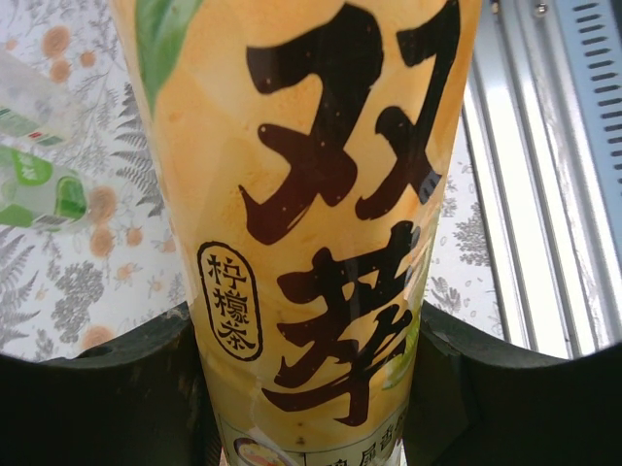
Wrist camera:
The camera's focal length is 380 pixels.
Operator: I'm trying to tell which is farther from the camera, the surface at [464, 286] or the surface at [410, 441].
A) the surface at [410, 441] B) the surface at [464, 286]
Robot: B
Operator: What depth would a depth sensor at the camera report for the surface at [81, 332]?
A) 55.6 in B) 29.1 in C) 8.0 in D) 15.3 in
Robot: D
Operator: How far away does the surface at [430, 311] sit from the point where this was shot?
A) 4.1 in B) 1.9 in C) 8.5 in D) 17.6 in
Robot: A
